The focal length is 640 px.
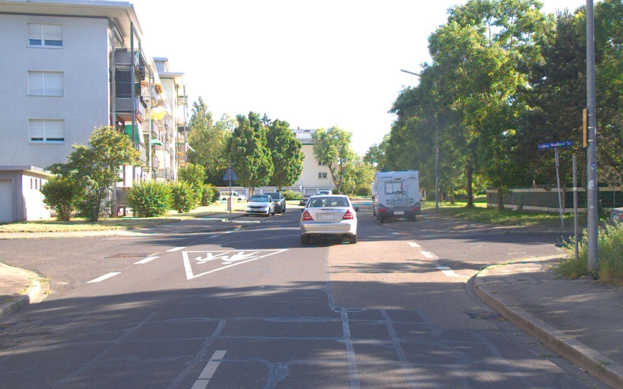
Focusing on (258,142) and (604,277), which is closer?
(604,277)

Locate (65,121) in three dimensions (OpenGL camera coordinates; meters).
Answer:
(-14.90, 4.21, -39.68)

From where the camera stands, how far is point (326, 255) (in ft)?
52.0

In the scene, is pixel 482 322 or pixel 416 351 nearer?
pixel 416 351

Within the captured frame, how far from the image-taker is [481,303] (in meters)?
9.39

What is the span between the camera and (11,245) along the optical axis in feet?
69.5

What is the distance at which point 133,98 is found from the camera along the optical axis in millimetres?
40569

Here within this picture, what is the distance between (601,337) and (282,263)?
8345mm

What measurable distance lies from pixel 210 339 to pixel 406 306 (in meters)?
3.26

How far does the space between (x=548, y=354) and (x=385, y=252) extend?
32.1ft

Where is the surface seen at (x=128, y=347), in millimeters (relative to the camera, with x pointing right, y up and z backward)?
(-1920, -1536, -6835)

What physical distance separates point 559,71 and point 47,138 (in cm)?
2956

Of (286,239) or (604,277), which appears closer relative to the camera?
(604,277)

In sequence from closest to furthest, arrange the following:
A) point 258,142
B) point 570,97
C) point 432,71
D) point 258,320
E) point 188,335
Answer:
1. point 188,335
2. point 258,320
3. point 570,97
4. point 432,71
5. point 258,142

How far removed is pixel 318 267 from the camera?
521 inches

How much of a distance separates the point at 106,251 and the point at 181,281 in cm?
762

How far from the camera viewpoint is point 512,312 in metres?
8.45

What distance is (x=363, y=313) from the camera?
8613mm

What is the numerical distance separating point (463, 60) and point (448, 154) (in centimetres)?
638

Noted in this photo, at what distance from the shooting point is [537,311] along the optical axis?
812 centimetres

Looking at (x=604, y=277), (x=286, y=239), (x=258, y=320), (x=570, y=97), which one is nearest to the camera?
(x=258, y=320)

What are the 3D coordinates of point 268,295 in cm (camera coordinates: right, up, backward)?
(-65, -146, -978)

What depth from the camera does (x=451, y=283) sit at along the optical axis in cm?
1130
